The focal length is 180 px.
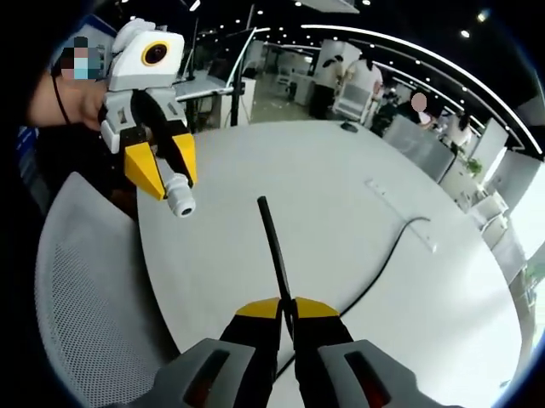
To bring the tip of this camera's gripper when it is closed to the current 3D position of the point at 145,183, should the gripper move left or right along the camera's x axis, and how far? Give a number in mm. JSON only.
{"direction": "left", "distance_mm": 102}

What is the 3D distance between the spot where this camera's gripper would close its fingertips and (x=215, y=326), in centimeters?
15.2

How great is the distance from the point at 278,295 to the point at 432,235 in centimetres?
51.1

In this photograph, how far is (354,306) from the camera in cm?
25.2

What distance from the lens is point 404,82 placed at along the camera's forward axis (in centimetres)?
278.9

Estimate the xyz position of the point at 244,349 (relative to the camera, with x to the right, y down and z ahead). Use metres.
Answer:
(-0.013, 0.051, 0.050)

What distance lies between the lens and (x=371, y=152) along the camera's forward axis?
70.6 centimetres

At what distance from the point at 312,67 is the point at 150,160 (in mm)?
5653

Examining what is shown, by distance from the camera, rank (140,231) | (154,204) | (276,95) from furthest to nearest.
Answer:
(276,95) > (154,204) > (140,231)

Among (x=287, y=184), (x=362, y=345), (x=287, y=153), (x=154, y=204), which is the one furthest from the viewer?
(x=287, y=153)

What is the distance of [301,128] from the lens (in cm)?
70.3

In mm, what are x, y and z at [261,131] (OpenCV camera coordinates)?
(-72, -294, 613)

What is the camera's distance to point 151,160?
10.3cm

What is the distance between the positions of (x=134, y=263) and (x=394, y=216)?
61.6cm

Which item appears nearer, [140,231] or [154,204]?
[140,231]

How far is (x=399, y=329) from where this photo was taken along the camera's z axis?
0.22 m

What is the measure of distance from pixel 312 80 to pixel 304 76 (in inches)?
10.78

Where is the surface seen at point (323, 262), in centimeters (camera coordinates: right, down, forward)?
(7.4, 9.0, 30.2)

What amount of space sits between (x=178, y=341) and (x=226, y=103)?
219.1cm

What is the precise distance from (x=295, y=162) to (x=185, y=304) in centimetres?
44.2

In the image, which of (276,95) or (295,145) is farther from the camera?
(276,95)

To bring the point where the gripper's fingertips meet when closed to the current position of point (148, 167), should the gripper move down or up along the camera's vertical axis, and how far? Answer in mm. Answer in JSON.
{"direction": "up", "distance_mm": 93}

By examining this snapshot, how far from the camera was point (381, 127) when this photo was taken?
1.95m

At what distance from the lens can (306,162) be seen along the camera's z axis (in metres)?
0.51

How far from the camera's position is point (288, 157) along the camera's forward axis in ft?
1.69

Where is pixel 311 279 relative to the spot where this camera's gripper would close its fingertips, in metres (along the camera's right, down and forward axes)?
(0.046, 0.049, 0.151)

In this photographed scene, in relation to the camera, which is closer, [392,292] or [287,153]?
[392,292]
